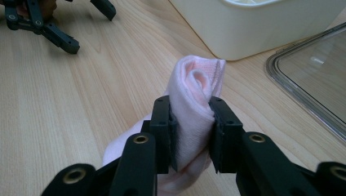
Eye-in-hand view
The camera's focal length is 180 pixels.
[request] how far is the rolled pink cloth @ (194, 85) from the surface at (25, 51) in real life
A: 169.1 cm
B: 50.3 cm
C: 92.2 cm
D: 27.4 cm
[reply] D
[request] What's the depth to the rolled pink cloth @ (194, 85)?
A: 19.6 cm
B: 6.3 cm
C: 9.2 cm
D: 13.4 cm
[reply] C
[request] Give the depth of the white compartment tray @ (253, 28) relative to the camera.
A: 8.8 cm
B: 18.5 cm
[reply] B
[request] Camera distance of the surface at (219, 137)?
A: 10.8 cm
B: 7.3 cm
[reply] B
[request] How far apart, point to point, are the surface at (38, 129) and the white compartment tray @ (253, 28)?
A: 13.4 cm
B: 44.1 cm
C: 24.3 cm
D: 7.4 cm
[reply] C
[request] Need depth of the surface at (302, 131) from the camera.
A: 17.1 cm
B: 25.8 cm
[reply] A
[request] Estimate the camera's range to the surface at (38, 129).
A: 9.3 cm
B: 17.7 cm
[reply] B
[request] Estimate the distance between the camera and the surface at (25, 51).
A: 5.2 cm
B: 53.7 cm
C: 11.4 cm
D: 24.7 cm
[reply] D
